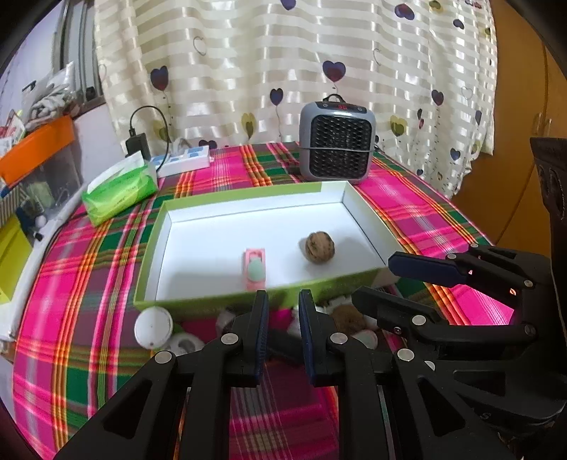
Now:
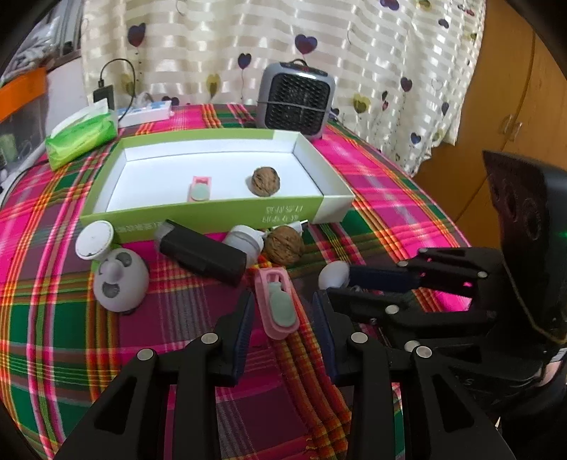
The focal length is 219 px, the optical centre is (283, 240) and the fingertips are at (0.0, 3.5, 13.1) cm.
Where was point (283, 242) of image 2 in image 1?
[343, 324]
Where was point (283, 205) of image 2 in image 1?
[341, 282]
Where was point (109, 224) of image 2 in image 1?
[167, 313]
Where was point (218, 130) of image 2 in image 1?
[262, 186]
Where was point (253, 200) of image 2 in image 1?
[310, 282]
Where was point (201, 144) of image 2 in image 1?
[247, 203]
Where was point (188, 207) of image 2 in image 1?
[247, 296]
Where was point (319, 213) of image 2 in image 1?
[375, 281]
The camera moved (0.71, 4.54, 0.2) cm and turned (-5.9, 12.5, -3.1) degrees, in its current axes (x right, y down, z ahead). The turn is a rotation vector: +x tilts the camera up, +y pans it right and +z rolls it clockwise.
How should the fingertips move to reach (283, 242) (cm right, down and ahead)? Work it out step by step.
Same point in image 1: (343, 324)
Lens distortion: too large to triangulate
Depth ≈ 15.6 cm
Right of the camera = (x - centre x) · depth / focal length = (283 - 283) · 15.6 / 219 = 0.0 cm
Down from the camera = (y - centre y) · depth / focal length = (242 - 240) · 15.6 / 219 = 0.1 cm
From the fingertips = (right, down, depth) - fingertips = (0.0, 0.1, 15.6) - (0.0, 3.5, 13.1) = (0.0, -3.4, 2.5) cm
If I closed now, would that point be between the fingertips? no
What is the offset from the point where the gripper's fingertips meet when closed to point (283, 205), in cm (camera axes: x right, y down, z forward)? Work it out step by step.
Same point in image 1: (341, 282)
Lens distortion: small
Corrected for the turn = (341, 282) rotated by (5.9, -12.5, 3.1) degrees = (290, 260)
Disparity in y = 260 - 205 = 55 px
Pixels from centre = 260 - 240 = 20 px
Depth = (focal length · move down - pixels from centre · move ahead) / disparity = (219 · 4.54 - 20 · 0.2) / 55 = (994.26 - 4) / 55 = 990.26 / 55 = 18.0 cm
Right of the camera = (x - centre x) · depth / focal length = (283 - 283) · 18.0 / 219 = 0.0 cm
Down from the camera = (y - centre y) · depth / focal length = (205 - 240) · 18.0 / 219 = -2.9 cm
From the fingertips = (right, down, depth) - fingertips = (0.0, -2.9, 18.0) - (0.0, 3.5, 13.1) = (0.0, -6.4, 4.9) cm
If I closed now, would that point be between the fingertips? no
